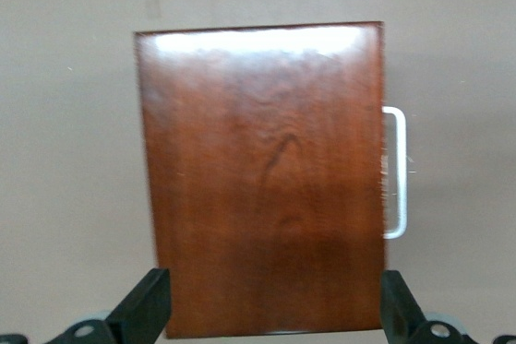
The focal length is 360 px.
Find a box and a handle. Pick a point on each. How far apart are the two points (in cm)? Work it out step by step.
Box: at (263, 176), depth ≈ 38.4 cm
Handle: at (402, 172), depth ≈ 59.4 cm
Difference across the image ≈ 21.0 cm
Depth difference = 59.4 − 38.4 = 21.0 cm
Straight-line distance = √(difference across the image² + depth difference²) = √(21.0² + 21.0²) = 29.7 cm
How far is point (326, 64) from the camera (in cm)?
36.9
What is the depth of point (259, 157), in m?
0.381
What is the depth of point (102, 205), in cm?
60.1
